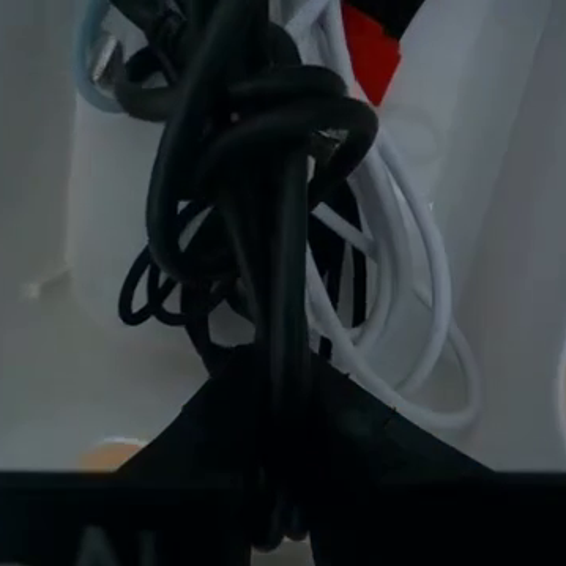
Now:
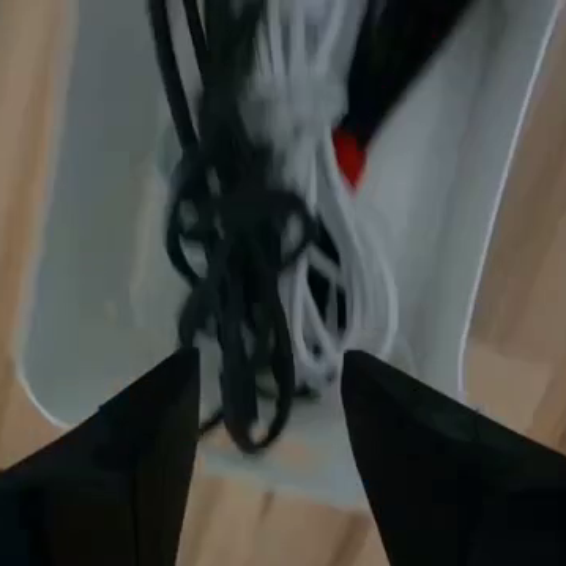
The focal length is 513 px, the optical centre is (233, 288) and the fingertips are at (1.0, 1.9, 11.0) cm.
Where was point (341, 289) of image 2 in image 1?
[360, 252]
